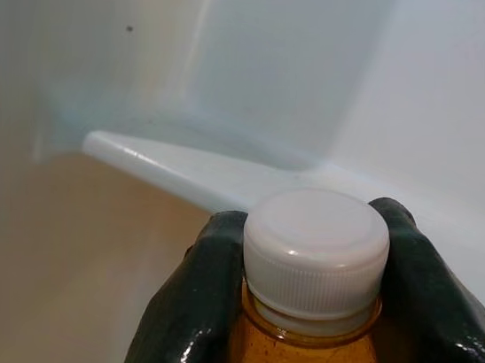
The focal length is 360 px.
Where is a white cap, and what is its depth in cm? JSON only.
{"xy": [316, 251], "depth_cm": 6.4}
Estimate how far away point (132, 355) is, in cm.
5.8
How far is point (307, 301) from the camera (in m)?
0.06
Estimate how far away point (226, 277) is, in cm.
6.5
